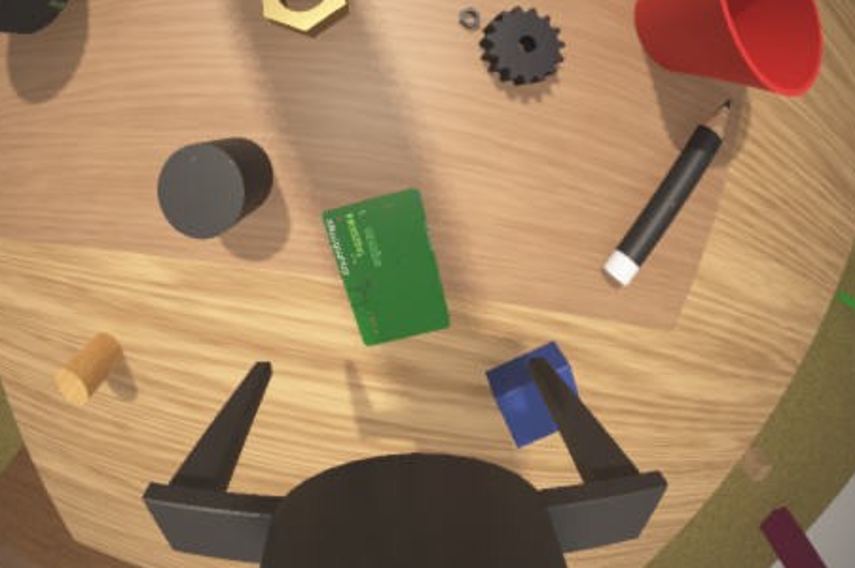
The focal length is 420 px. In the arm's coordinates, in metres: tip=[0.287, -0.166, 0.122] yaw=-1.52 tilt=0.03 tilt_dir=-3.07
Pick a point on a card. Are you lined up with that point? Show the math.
Card: at (387, 266)
Spot straight below the gripper: (396, 269)
Offset right in the image ≈ -0.004 m
Offset up in the image ≈ 0.002 m
Image right, in the arm's axes = (cos(yaw), sin(yaw)) = (cos(-1.52), sin(-1.52)) = (0.051, -0.999)
Image up, in the arm's axes = (-sin(yaw), cos(yaw)) = (0.999, 0.051)
Move = offset right × image right + offset up × image up = -0.004 × (0.051, -0.999) + 0.002 × (0.999, 0.051) = (0.002, 0.004) m
Goal = tip + move = (0.287, -0.166) + (0.002, 0.004) = (0.289, -0.162) m
Length of the move = √(0.002² + 0.004²) = 0.004 m
Lined up (within 0.02 m)? 0.004 < 0.02, so yes
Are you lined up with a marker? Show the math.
Marker: at (668, 197)
Spot straight below the gripper: (396, 269)
Offset right in the image ≈ 0.156 m
Offset up in the image ≈ 0.051 m
Image right, in the arm's axes = (cos(yaw), sin(yaw)) = (cos(-1.52), sin(-1.52)) = (0.051, -0.999)
Image up, in the arm's axes = (-sin(yaw), cos(yaw)) = (0.999, 0.051)
Move = offset right × image right + offset up × image up = 0.156 × (0.051, -0.999) + 0.051 × (0.999, 0.051) = (0.059, -0.153) m
Goal = tip + move = (0.287, -0.166) + (0.059, -0.153) = (0.346, -0.319) m
Length of the move = √(0.059² + (-0.153)²) = 0.164 m
Lined up (within 0.02 m)? 0.164 ≥ 0.02, so no
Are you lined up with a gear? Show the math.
Gear: at (531, 40)
Spot straight below the gripper: (396, 269)
Offset right in the image ≈ 0.066 m
Offset up in the image ≈ 0.125 m
Image right, in the arm's axes = (cos(yaw), sin(yaw)) = (cos(-1.52), sin(-1.52)) = (0.051, -0.999)
Image up, in the arm's axes = (-sin(yaw), cos(yaw)) = (0.999, 0.051)
Move = offset right × image right + offset up × image up = 0.066 × (0.051, -0.999) + 0.125 × (0.999, 0.051) = (0.128, -0.060) m
Goal = tip + move = (0.287, -0.166) + (0.128, -0.060) = (0.415, -0.226) m
Length of the move = √(0.128² + (-0.060)²) = 0.141 m
Lined up (within 0.02 m)? 0.141 ≥ 0.02, so no
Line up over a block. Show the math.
Block: at (526, 396)
Spot straight below the gripper: (396, 269)
Offset right in the image ≈ 0.077 m
Offset up in the image ≈ -0.070 m
Image right, in the arm's axes = (cos(yaw), sin(yaw)) = (cos(-1.52), sin(-1.52)) = (0.051, -0.999)
Image up, in the arm's axes = (-sin(yaw), cos(yaw)) = (0.999, 0.051)
Move = offset right × image right + offset up × image up = 0.077 × (0.051, -0.999) + (-0.070) × (0.999, 0.051) = (-0.066, -0.080) m
Goal = tip + move = (0.287, -0.166) + (-0.066, -0.080) = (0.221, -0.246) m
Length of the move = √((-0.066)² + (-0.080)²) = 0.104 m
Lined up to begin with (within 0.02 m)? 0.104 ≥ 0.02, so no
